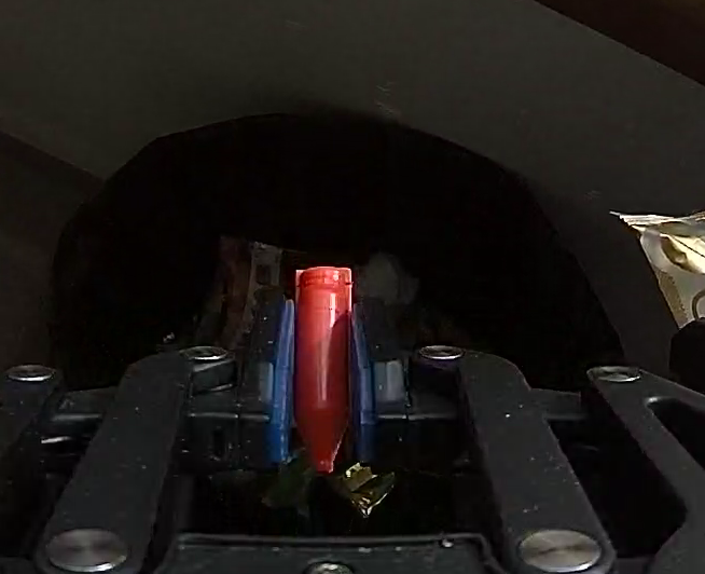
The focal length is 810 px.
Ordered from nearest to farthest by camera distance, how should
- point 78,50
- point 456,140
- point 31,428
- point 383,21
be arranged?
point 31,428, point 383,21, point 456,140, point 78,50

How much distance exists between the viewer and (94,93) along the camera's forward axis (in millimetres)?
513

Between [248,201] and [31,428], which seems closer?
[31,428]

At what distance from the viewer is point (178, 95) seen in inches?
18.43

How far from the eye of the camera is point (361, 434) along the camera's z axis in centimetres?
10.8

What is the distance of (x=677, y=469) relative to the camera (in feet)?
0.248

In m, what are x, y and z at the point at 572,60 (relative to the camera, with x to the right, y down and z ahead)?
(0.082, -0.081, 0.282)

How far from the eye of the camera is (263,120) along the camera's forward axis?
41.3 cm

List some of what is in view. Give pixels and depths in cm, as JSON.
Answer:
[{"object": "dark trash bin", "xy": [140, 220], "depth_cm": 42.9}, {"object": "small red cap", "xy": [323, 360], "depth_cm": 12.8}]

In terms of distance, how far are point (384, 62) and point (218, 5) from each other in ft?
0.257

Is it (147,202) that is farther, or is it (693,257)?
(147,202)

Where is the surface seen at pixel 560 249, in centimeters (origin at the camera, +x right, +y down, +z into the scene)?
(10.9, -1.7, 41.5)

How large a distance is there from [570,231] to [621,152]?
0.387ft

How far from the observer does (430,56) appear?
0.323 metres

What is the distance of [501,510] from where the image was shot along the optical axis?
71 mm

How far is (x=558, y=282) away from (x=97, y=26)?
0.283 meters

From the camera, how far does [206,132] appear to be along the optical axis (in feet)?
1.346

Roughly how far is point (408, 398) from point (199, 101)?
15.44 inches
